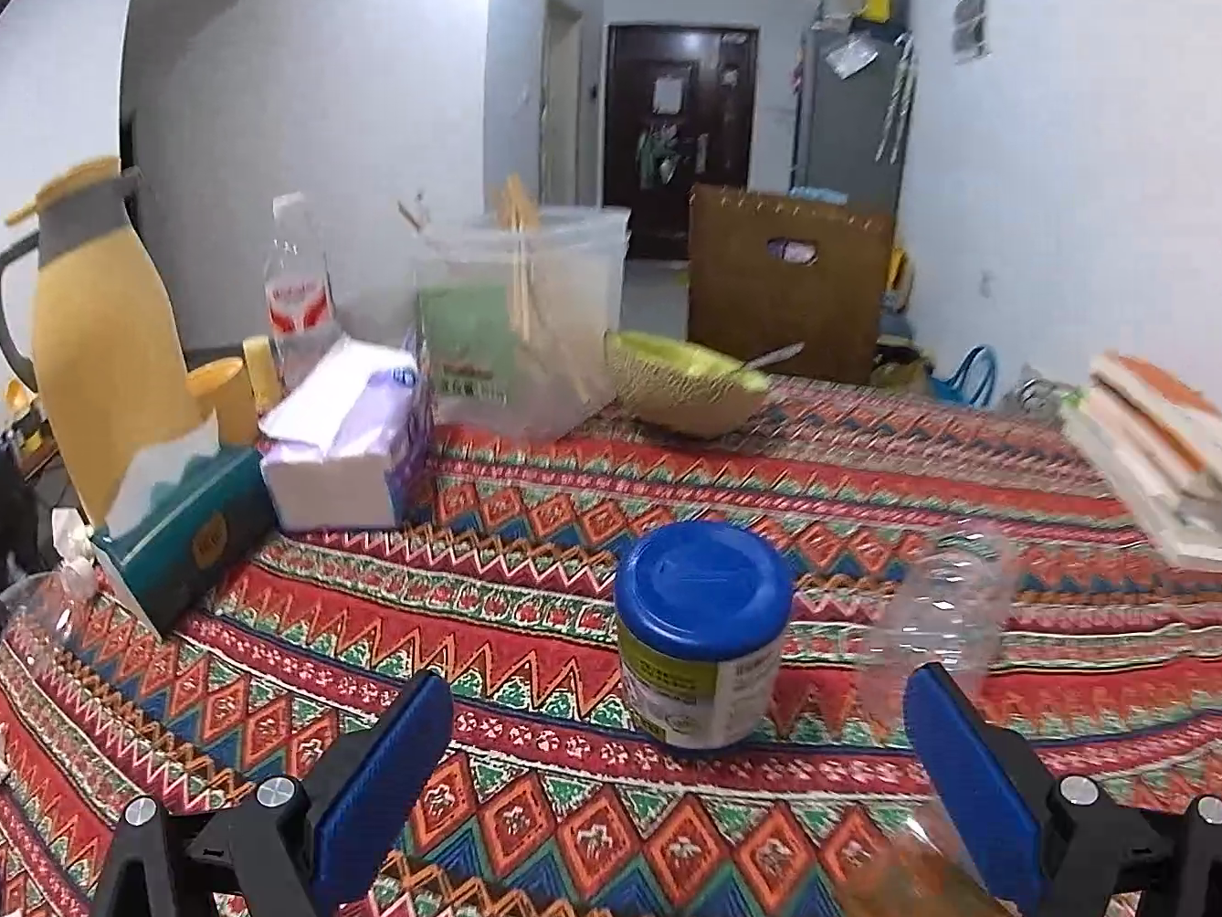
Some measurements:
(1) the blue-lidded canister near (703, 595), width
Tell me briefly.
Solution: Just about 2.1 inches.
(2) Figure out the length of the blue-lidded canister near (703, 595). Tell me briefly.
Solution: 3.5 inches or so.
